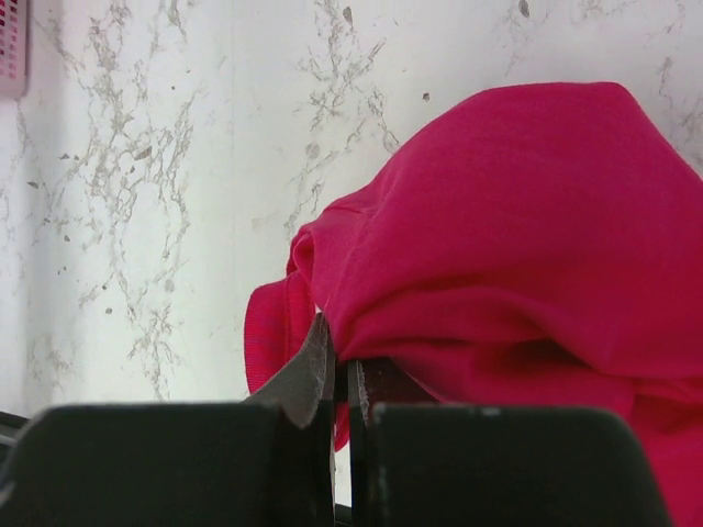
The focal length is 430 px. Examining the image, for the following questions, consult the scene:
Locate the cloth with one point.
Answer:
(505, 231)

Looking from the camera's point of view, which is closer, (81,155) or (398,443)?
(398,443)

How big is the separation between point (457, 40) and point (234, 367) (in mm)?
313

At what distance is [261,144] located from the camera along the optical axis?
14.24 inches

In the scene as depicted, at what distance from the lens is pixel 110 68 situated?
44.1 centimetres

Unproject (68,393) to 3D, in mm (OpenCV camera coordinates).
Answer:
(-317, 146, 480)

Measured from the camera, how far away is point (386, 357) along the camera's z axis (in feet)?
0.34

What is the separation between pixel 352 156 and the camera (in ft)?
1.07

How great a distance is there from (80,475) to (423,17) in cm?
33.9

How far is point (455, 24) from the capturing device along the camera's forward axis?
293 mm

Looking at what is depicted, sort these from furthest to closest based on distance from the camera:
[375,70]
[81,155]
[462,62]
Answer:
1. [81,155]
2. [375,70]
3. [462,62]

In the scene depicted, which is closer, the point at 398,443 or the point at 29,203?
the point at 398,443

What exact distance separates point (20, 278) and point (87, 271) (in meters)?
0.13

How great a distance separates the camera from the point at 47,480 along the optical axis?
0.03 meters

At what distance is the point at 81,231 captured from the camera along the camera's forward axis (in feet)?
1.52

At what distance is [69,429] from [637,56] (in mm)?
318

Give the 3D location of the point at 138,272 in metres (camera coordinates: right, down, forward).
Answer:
(-0.211, 0.008, 0.428)

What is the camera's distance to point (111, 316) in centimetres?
44.7
